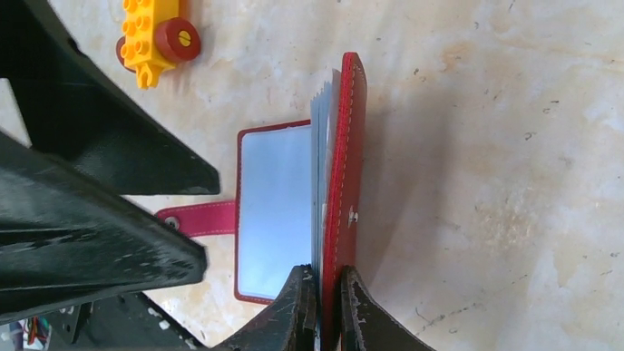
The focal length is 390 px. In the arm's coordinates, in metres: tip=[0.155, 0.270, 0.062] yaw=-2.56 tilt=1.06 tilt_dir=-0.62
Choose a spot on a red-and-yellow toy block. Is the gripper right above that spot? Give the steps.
Red-and-yellow toy block: pixel (159, 44)
Where the gripper would land: (387, 269)
Offset right in the image ≈ -0.146 m
Offset up in the image ≈ 0.142 m
Image right, in the arm's axes = (cos(yaw), sin(yaw)) = (cos(-2.56), sin(-2.56)) = (-0.836, -0.549)
Image up, in the arm's axes = (-sin(yaw), cos(yaw)) = (0.549, -0.836)
Move = offset right × image right + offset up × image up = -0.146 × (-0.836, -0.549) + 0.142 × (0.549, -0.836) = (0.200, -0.039) m
New position = tip + move = (0.155, 0.270) + (0.200, -0.039) = (0.355, 0.231) m
Distance to move = √(0.200² + (-0.039)²) = 0.204 m
Lined up (within 0.02 m)? 0.204 ≥ 0.02, so no
